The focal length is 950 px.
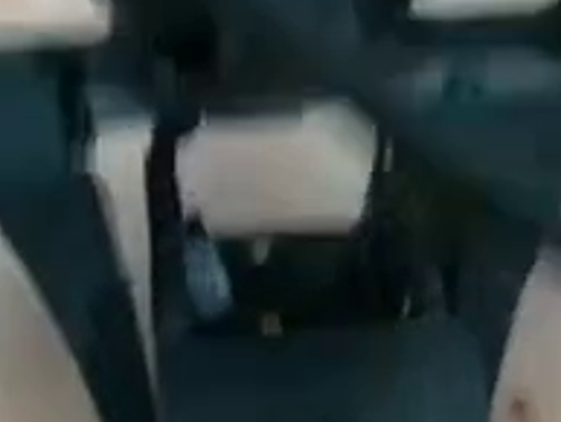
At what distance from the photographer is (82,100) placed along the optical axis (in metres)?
0.171

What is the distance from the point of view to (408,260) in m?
0.179

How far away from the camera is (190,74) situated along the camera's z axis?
0.171m

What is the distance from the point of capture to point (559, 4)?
0.597 feet

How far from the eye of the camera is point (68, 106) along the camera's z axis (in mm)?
166

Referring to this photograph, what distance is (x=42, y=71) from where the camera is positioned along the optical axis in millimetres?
165

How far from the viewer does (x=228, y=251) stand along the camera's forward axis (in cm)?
17.9

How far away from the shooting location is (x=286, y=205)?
231 millimetres

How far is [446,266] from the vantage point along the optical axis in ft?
0.589

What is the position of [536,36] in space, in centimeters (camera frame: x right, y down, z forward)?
(4.7, -3.2, 18.1)
